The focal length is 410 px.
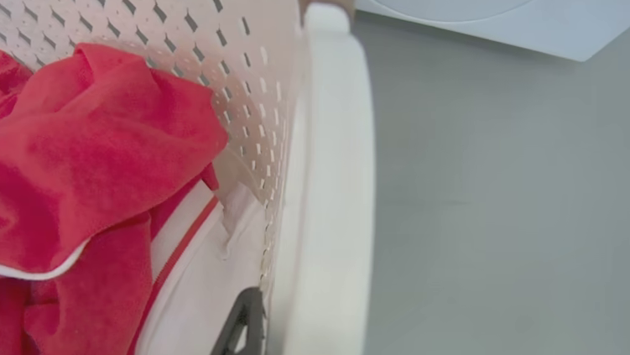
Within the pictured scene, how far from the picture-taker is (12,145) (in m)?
0.134

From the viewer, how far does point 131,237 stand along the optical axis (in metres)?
0.152

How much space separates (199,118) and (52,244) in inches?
2.96

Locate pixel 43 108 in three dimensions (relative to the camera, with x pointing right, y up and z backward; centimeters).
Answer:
(-10.9, 2.8, -15.9)

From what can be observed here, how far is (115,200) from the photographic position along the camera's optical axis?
14.0 cm

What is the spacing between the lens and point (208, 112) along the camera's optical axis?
6.93 inches

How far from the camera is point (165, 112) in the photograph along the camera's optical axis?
170 mm

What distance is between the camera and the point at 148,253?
0.513 ft

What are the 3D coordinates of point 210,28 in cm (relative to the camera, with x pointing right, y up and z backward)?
(-4.1, 5.8, -16.7)

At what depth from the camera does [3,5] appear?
0.588 feet

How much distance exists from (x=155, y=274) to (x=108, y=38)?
0.109 m

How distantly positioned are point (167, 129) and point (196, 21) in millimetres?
44

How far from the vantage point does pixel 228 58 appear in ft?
0.566

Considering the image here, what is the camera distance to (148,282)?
0.155 m

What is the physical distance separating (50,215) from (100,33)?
9.2 cm

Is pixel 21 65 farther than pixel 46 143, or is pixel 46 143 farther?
pixel 21 65

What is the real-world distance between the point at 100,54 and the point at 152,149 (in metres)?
0.056

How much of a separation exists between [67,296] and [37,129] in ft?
0.195

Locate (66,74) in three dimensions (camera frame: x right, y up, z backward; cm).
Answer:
(-10.4, 4.4, -16.9)

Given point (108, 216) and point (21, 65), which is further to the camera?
point (21, 65)
